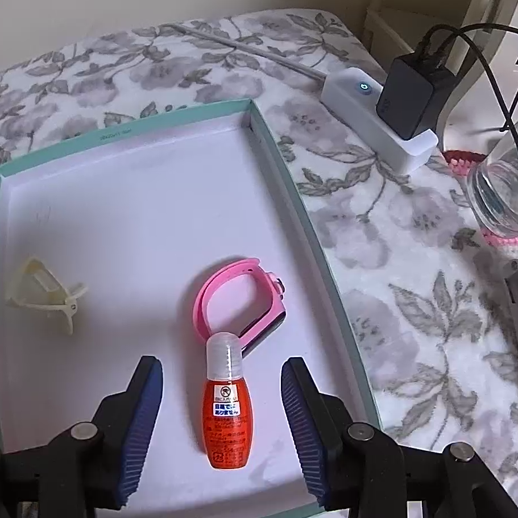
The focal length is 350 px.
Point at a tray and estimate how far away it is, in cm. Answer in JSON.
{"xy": [131, 212], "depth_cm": 25.4}
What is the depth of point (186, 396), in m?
0.203
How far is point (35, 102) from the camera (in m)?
0.321
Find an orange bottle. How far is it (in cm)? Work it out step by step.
Pixel: (226, 400)
Opposite edges: (203, 401), (250, 399)
Span in pixels = √((250 - 203)² + (401 - 399)²) = 47 px
Actual span ≈ 2.4 cm
Distance = focal length · actual span / span in pixels = 350 · 2.4 / 47 = 17.9 cm
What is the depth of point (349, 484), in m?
0.061
